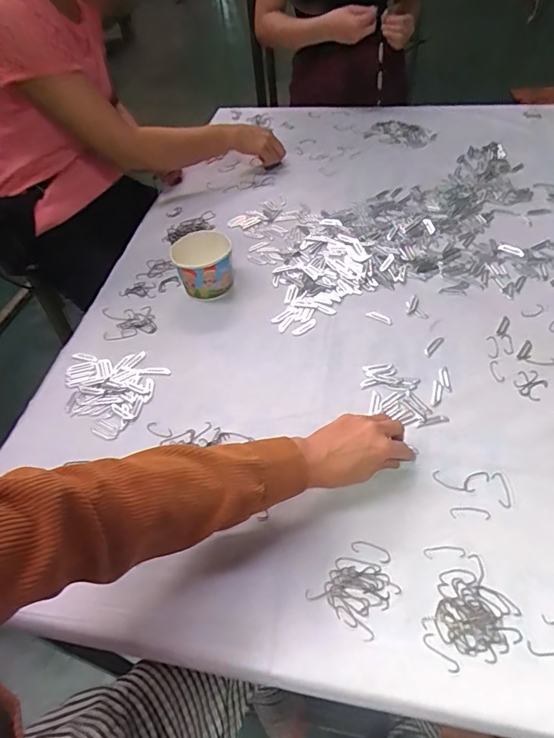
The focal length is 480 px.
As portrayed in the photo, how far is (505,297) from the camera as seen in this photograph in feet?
2.332

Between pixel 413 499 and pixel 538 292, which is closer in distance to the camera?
pixel 413 499

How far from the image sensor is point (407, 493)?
524 millimetres

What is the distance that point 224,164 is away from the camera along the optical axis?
3.321 feet

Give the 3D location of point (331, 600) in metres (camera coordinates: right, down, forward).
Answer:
(0.052, 0.223, 0.459)

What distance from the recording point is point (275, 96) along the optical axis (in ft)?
5.549

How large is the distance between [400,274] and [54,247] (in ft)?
2.368

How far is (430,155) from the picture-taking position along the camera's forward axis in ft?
3.304

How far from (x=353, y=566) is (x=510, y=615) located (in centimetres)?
14.6

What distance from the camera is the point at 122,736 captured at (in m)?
0.465

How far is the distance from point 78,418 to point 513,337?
595 millimetres

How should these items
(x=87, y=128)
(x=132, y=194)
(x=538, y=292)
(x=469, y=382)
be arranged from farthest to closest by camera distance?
(x=132, y=194) > (x=87, y=128) > (x=538, y=292) > (x=469, y=382)

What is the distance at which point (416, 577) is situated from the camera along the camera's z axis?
0.466 m

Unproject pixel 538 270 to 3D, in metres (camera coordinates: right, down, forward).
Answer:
(0.404, -0.153, 0.737)

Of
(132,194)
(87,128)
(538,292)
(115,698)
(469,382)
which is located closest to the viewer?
(115,698)

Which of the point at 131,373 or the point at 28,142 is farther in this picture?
the point at 28,142

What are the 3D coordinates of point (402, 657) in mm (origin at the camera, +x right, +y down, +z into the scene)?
(111, 255, 422)

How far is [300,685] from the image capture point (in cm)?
42.0

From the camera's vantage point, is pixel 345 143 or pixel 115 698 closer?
pixel 115 698

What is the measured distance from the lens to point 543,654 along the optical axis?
415 mm

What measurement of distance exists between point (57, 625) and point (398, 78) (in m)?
1.304

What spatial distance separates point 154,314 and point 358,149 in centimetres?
62.3

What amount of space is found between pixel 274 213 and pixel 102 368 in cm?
44.3
